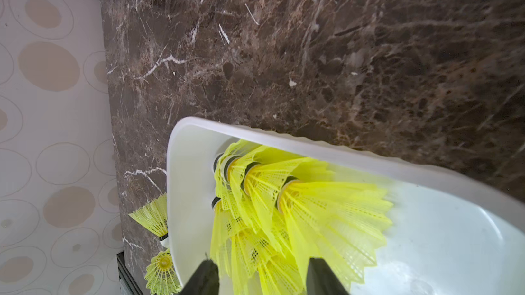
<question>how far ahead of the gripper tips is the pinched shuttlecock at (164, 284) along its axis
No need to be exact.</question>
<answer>The pinched shuttlecock at (164, 284): 14 cm.</answer>
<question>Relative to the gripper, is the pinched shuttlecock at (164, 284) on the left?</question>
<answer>yep</answer>
